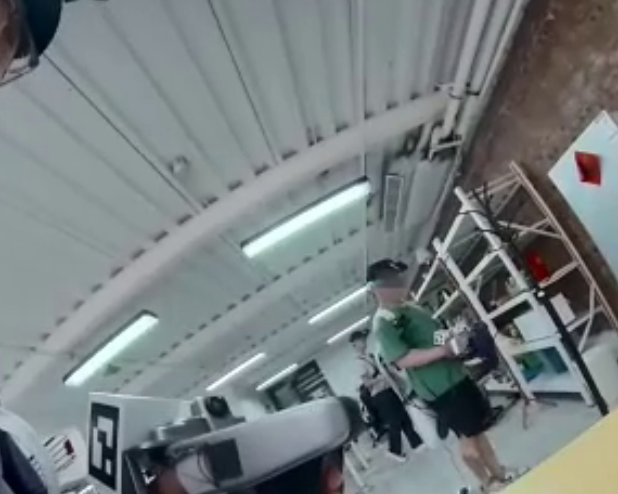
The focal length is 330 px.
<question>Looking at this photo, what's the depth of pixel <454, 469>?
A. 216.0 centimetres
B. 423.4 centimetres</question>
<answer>A</answer>
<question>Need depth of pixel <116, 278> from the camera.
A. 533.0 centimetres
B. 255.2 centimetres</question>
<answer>B</answer>
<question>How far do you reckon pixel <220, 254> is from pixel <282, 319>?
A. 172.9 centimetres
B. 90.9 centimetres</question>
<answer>A</answer>
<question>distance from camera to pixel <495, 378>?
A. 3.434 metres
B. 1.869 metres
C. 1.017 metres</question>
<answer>A</answer>
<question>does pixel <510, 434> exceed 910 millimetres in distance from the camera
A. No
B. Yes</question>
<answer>B</answer>
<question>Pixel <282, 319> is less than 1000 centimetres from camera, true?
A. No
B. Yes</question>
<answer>B</answer>
